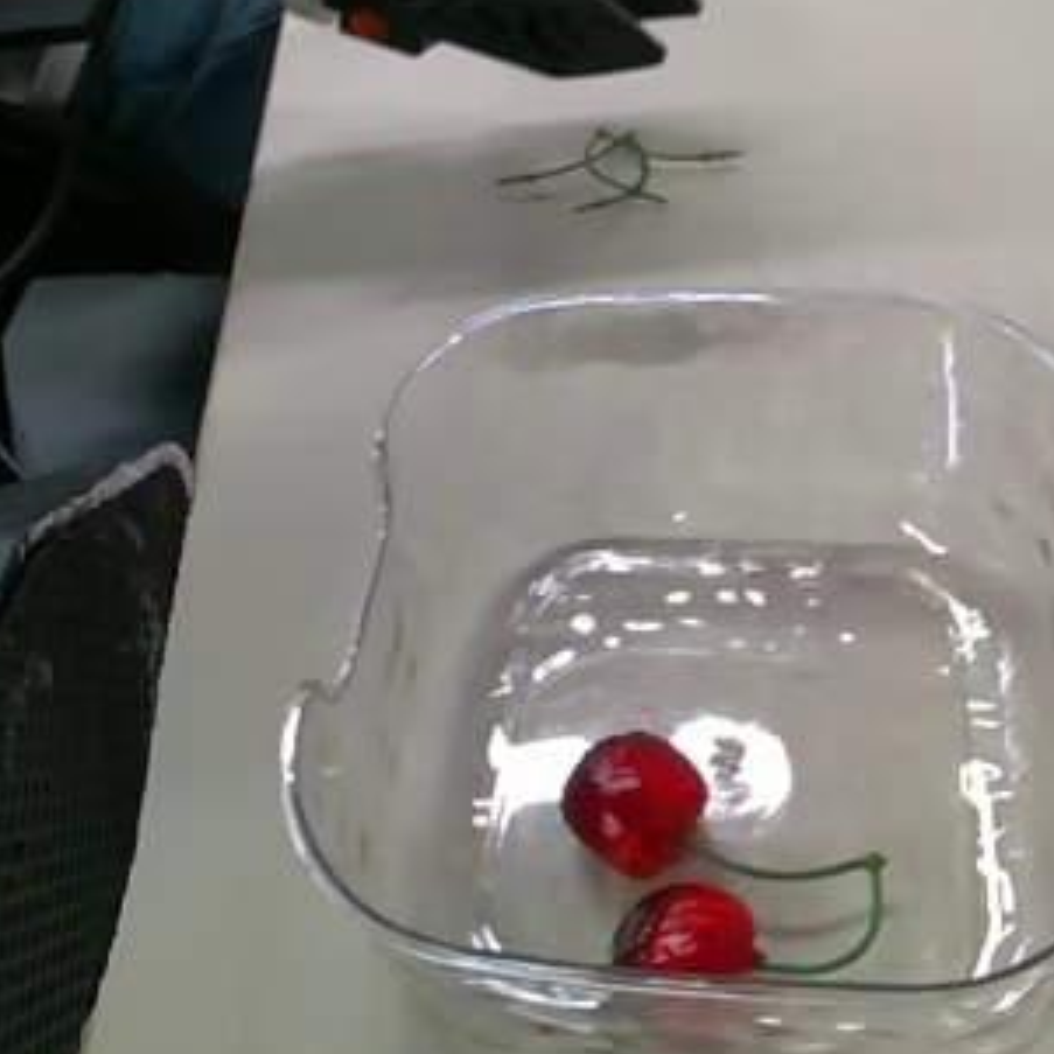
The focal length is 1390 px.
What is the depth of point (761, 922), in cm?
28.8
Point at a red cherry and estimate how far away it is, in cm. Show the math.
Location: (635, 800)
Opposite edges: (587, 753), (683, 850)
Apparent size = sqrt((683 - 587)**2 + (850 - 753)**2) = 136 px
Physical size ~ 2.8 cm
Distance = focal length * physical size / apparent size = 1390 * 2.8 / 136 = 28.6 cm
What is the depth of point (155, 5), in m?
0.961
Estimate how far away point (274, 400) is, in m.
0.423
